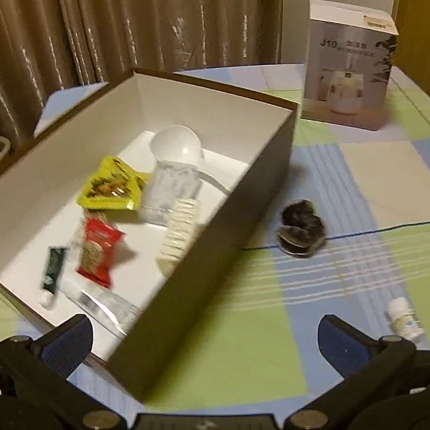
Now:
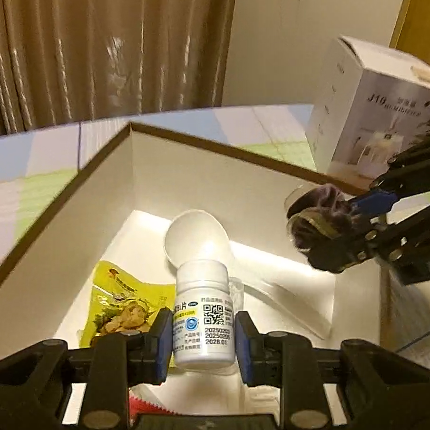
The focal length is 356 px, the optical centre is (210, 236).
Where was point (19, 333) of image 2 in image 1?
[44, 183]
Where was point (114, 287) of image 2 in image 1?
[112, 168]
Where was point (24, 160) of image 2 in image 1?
hidden
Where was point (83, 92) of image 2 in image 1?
[153, 66]
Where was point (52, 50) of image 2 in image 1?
[122, 28]
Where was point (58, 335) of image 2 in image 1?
[74, 198]
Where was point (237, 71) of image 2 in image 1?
[290, 46]
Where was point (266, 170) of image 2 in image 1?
[216, 91]
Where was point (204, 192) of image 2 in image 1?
[184, 112]
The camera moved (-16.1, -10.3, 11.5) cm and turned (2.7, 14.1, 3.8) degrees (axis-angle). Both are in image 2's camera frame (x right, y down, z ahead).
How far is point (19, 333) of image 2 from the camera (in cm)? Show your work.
In image 1: (44, 183)
Lens distortion: too large to triangulate
Depth ≈ 22.9 cm
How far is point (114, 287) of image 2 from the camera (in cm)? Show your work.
In image 1: (112, 168)
Lens distortion: small
Corrected for the turn = (112, 168) rotated by (-2.7, -14.1, -3.8) degrees = (6, 189)
Disparity in x = 6 − 114 = -108 px
Pixels from centre = 6 − 210 = -204 px
Depth = (focal length × move right − pixels from centre × move ahead) / disparity = (356 × (-16.1) − (-204) × 11.5) / (-108) = (-5731.6 − (-2346)) / (-108) = -3385.6 / (-108) = 31.3 cm
